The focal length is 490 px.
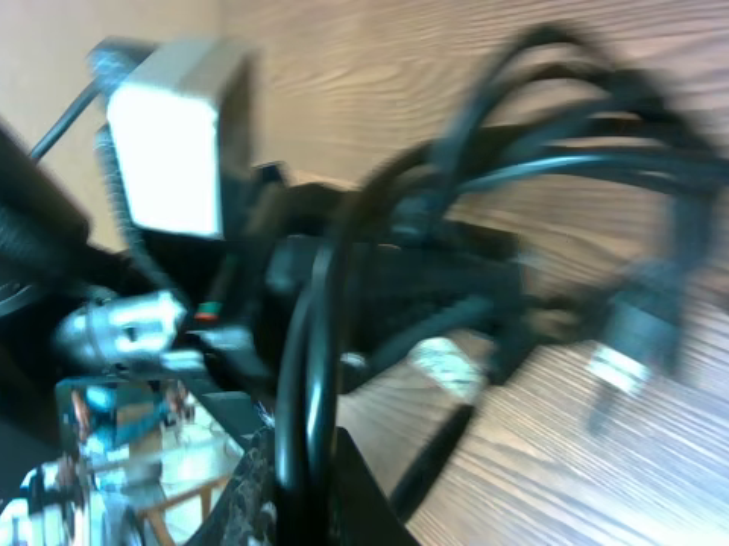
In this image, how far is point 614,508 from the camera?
1.093 feet

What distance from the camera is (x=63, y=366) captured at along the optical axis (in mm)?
187

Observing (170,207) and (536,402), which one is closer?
(170,207)

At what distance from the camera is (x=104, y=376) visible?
189mm

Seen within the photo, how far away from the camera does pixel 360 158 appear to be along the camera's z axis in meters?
0.534

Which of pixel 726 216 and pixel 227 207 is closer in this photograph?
pixel 227 207

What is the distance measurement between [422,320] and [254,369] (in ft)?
0.190

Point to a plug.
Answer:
(628,342)

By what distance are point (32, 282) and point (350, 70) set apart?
46.0cm

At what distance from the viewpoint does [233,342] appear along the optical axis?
0.453ft

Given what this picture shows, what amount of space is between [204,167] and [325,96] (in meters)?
0.495

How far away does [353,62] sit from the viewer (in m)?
0.542

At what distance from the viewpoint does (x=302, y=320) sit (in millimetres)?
85

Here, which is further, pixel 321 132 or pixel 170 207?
pixel 321 132

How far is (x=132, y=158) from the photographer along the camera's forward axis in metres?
0.125

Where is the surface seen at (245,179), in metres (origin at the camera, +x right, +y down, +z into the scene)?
(-0.038, -0.030, 0.155)

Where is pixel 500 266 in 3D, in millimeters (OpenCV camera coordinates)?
(43, -2, 161)

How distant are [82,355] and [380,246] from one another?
0.123 meters
